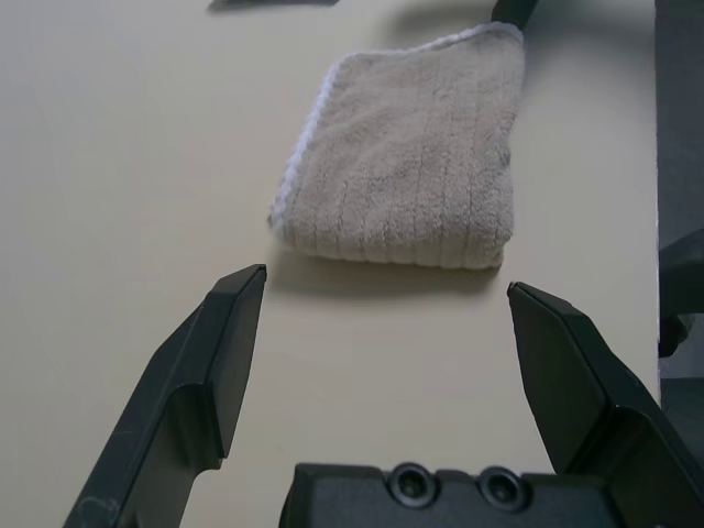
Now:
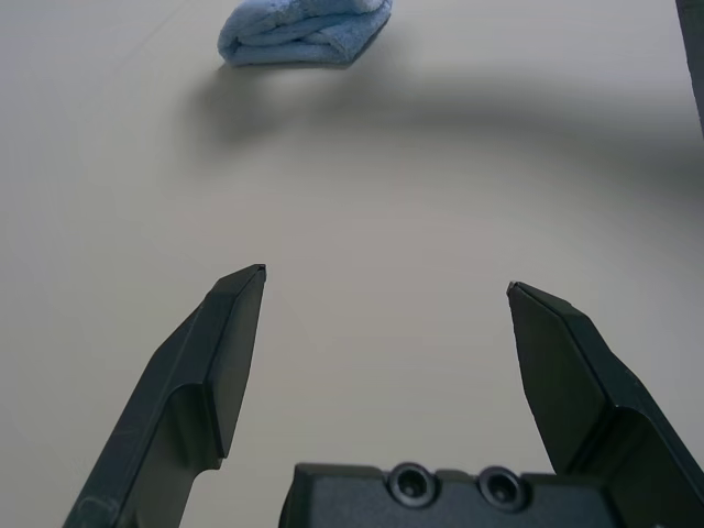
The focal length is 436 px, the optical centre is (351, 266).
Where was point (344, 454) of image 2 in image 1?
[344, 359]
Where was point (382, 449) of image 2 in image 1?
[377, 354]
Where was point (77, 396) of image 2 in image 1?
[101, 314]
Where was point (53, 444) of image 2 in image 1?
[83, 354]
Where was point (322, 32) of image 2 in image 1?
out of view
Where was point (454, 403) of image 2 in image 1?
[442, 315]
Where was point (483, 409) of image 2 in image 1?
[467, 320]
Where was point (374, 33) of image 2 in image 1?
out of view
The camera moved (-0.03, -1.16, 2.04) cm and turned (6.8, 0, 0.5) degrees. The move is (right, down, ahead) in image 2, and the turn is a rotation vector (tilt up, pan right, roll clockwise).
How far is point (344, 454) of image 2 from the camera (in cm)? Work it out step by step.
Same point in image 1: (344, 359)
Lens distortion: small
Without the rotation = (344, 359) rotated by (-6.8, 0, -0.5) degrees = (345, 415)
Disparity in y = 415 − 454 = -39 px
Pixels from centre = 415 − 266 = 149 px
Depth = (focal length × move down − pixels from centre × move ahead) / disparity = (436 × (-1.16) − 149 × 2.04) / (-39) = (-505.76 − 303.96) / (-39) = -809.72 / (-39) = 20.8 cm
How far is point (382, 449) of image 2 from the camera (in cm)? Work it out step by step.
Same point in image 1: (377, 354)
Lens distortion: small
Without the rotation = (377, 354) rotated by (-6.8, 0, -0.5) degrees = (379, 409)
Disparity in y = 409 − 449 = -40 px
Pixels from centre = 409 − 266 = 143 px
Depth = (focal length × move down − pixels from centre × move ahead) / disparity = (436 × (-1.16) − 143 × 2.04) / (-40) = (-505.76 − 291.72) / (-40) = -797.48 / (-40) = 19.9 cm
